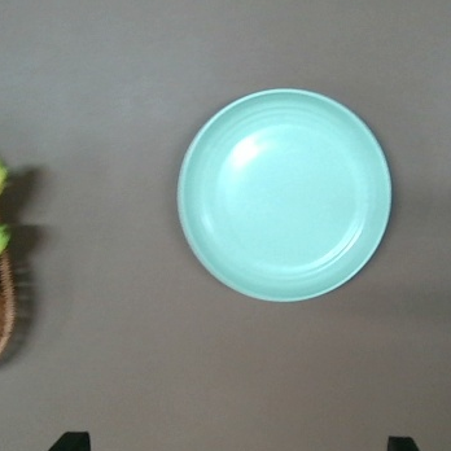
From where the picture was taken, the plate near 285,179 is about 48.8 centimeters away.
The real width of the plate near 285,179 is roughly 19.9 centimeters.
